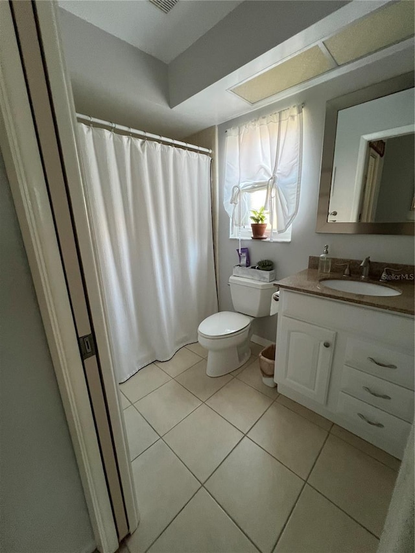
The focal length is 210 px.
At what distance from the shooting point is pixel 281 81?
4.55 feet

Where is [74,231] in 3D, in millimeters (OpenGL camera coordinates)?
(-357, 120, -571)

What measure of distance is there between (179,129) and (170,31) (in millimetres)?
755

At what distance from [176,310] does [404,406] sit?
1661 mm

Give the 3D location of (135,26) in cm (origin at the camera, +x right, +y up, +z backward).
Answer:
(-42, 145, -124)

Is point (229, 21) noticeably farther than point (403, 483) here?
Yes

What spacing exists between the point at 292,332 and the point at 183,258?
114 centimetres

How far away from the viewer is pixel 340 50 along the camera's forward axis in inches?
45.1

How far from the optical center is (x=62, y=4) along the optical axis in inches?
42.8

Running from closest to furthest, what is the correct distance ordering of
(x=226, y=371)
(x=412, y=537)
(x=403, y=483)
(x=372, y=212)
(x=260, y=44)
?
1. (x=412, y=537)
2. (x=403, y=483)
3. (x=260, y=44)
4. (x=372, y=212)
5. (x=226, y=371)

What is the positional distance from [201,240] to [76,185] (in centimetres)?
161

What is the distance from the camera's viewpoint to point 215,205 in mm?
2176

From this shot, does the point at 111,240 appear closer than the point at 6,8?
No

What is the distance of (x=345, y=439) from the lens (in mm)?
1237

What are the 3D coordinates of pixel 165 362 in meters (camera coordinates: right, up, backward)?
(-0.39, -0.79, -1.95)

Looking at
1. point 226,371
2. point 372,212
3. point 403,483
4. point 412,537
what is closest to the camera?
point 412,537

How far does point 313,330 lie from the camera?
125cm

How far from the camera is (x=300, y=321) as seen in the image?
1.30 m

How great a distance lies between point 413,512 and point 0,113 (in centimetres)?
107

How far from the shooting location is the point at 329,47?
3.68 ft

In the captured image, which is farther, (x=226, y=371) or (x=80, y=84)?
(x=226, y=371)

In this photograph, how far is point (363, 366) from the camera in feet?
3.67

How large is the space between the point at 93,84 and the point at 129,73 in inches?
9.4
